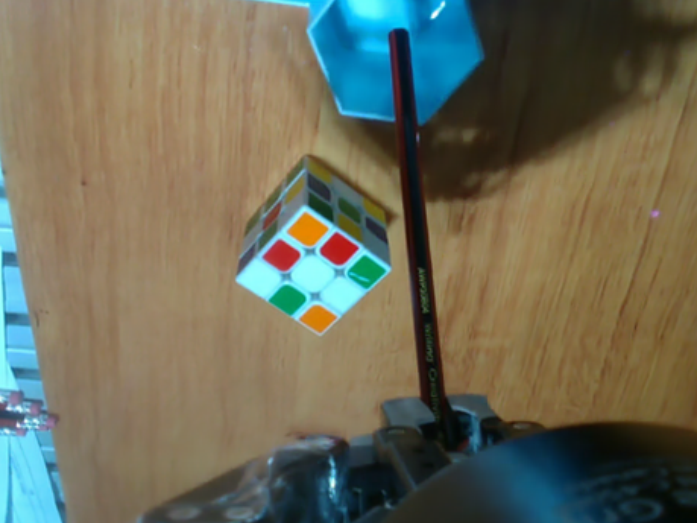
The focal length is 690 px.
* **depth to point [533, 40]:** 32.7 cm
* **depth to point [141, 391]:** 44.7 cm
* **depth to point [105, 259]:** 38.8 cm
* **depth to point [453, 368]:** 44.1 cm
